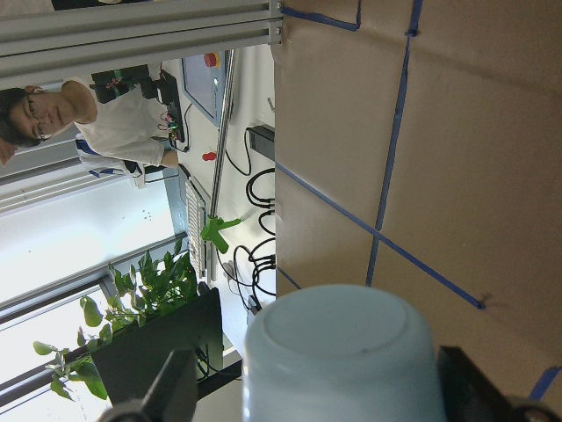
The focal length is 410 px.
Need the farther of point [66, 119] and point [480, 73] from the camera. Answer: Point [66, 119] is the farther one.
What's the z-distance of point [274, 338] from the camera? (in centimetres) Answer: 12.1cm.
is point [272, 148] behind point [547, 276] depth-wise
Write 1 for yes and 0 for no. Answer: 1
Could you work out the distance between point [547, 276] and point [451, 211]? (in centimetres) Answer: About 10.7cm, straight-line.
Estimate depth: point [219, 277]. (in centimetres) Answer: 141.1cm from the camera.
